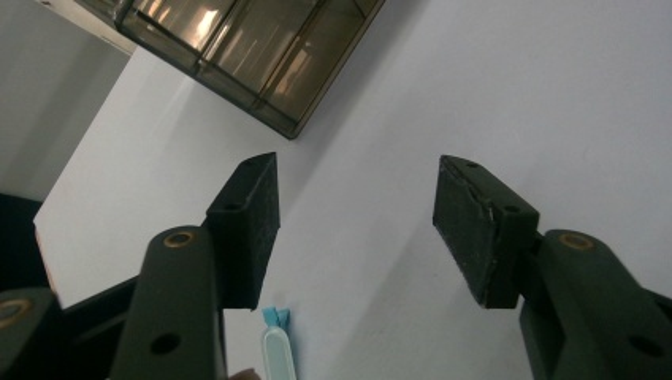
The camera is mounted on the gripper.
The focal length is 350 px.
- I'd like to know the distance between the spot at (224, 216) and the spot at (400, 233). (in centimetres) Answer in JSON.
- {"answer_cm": 9.6}
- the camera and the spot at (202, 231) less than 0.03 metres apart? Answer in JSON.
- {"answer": false}
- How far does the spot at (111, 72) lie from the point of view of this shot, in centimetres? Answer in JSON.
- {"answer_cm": 131.7}
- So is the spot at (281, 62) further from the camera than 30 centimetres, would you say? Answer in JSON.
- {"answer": false}
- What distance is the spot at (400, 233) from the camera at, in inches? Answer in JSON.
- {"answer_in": 6.2}
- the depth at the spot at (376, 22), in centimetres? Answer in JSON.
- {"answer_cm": 19.9}
